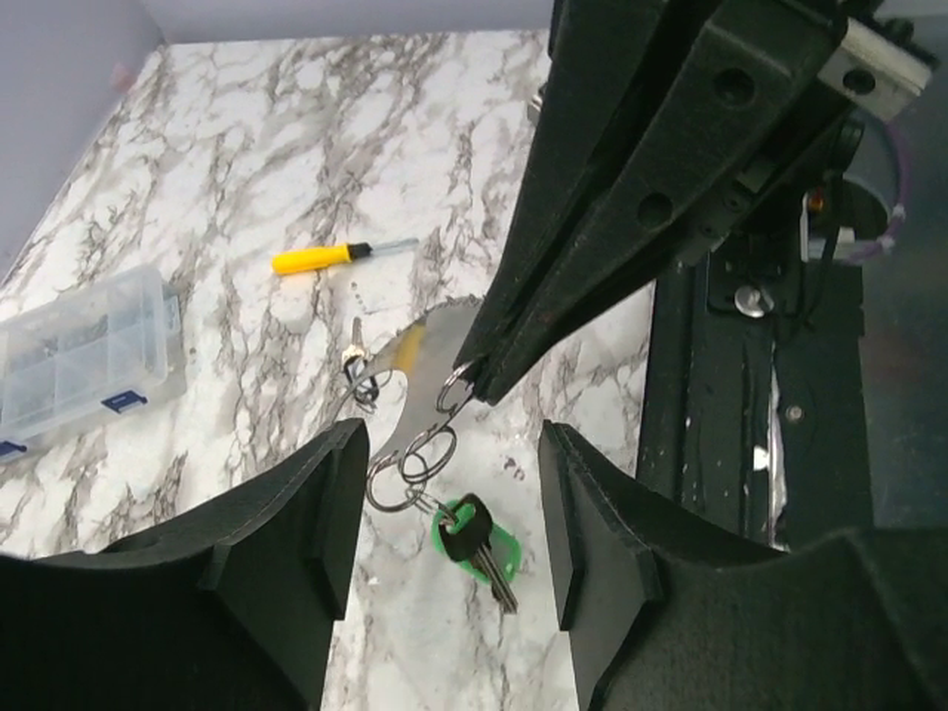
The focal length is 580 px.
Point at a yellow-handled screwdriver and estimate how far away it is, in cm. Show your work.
Location: (317, 258)
Opposite edges: (273, 265), (417, 243)
Size in pixels = √((417 − 273)² + (265 − 243)²) = 146 px
Physical size ≈ 14.1 cm
Distance = focal length × physical size / size in pixels = 580 × 14.1 / 146 = 56.0 cm
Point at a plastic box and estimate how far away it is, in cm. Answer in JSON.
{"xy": [97, 354], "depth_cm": 51.7}
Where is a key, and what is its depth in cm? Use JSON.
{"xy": [465, 536], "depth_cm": 22.0}
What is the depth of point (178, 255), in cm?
61.3
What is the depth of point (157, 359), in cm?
50.7
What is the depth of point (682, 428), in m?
0.436
